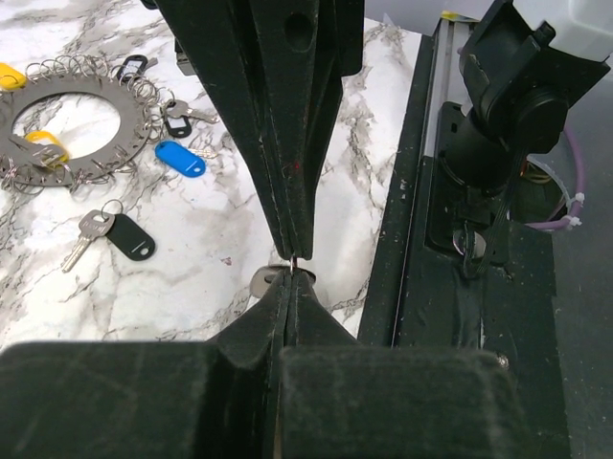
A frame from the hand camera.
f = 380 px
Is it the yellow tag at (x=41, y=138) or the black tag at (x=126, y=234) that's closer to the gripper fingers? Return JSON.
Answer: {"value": "black tag"}
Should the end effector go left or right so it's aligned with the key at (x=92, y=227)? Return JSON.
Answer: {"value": "left"}
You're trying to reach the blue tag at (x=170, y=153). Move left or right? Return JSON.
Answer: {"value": "left"}
